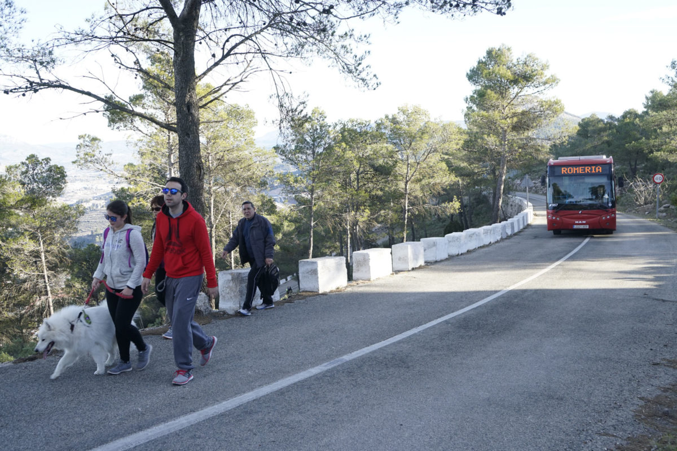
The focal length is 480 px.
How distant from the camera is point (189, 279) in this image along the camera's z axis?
4.59m

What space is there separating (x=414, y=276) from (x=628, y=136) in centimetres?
5485

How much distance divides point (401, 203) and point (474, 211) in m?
26.8

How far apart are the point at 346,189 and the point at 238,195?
9.15 meters

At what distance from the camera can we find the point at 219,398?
13.6 feet

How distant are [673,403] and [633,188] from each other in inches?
1786

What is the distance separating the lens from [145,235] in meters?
24.6

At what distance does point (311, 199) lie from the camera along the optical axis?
32188 millimetres

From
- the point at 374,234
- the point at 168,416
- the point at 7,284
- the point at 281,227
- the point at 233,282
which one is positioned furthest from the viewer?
the point at 374,234

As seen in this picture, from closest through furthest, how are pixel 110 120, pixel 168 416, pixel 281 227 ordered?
pixel 168 416
pixel 110 120
pixel 281 227

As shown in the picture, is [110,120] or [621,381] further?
[110,120]

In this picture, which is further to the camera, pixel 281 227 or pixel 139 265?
pixel 281 227

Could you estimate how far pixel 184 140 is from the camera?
847 cm

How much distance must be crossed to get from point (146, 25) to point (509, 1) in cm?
713

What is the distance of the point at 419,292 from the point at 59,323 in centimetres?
652

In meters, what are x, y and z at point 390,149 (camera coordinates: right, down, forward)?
(3.67, -5.40, 34.09)

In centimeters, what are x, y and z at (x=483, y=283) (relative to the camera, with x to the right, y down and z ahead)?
(314, 125, 1039)

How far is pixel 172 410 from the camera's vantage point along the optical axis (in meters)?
3.92

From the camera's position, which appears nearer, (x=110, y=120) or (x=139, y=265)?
(x=139, y=265)

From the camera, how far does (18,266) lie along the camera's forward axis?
23844 mm

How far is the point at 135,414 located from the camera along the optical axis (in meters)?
3.86

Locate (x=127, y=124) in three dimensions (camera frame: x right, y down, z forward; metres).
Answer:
(-8.28, -3.97, 18.77)

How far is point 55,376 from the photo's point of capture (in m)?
4.77
